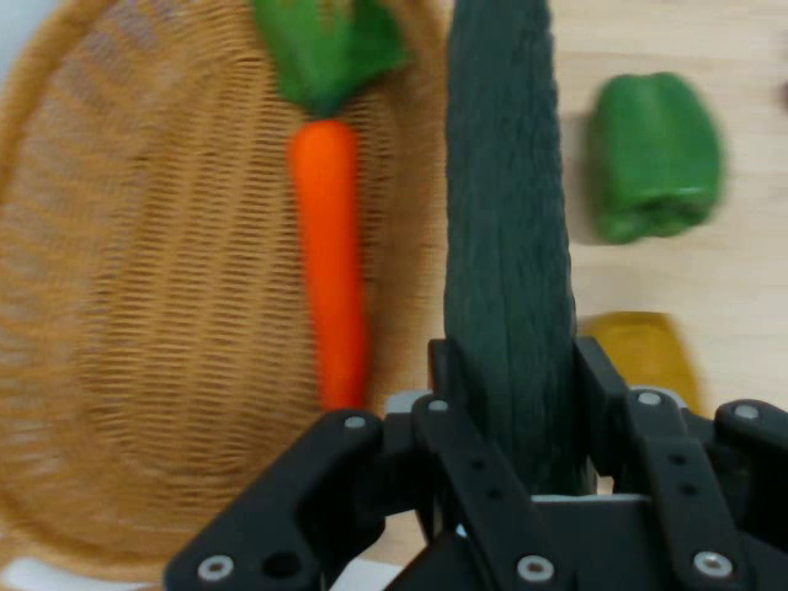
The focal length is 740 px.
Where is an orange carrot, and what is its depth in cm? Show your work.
Pixel: (324, 150)
Edges: (306, 266), (360, 262)
Apparent size = sqrt((360 - 306)^2 + (266 - 262)^2) = 54 px
Real size ≈ 3.0 cm
Depth = focal length * real size / apparent size = 740 * 3.0 / 54 = 41.1 cm
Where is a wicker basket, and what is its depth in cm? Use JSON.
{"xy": [156, 376], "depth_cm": 43.0}
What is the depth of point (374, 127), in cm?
46.1
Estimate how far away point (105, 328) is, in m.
0.446
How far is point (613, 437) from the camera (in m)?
0.152
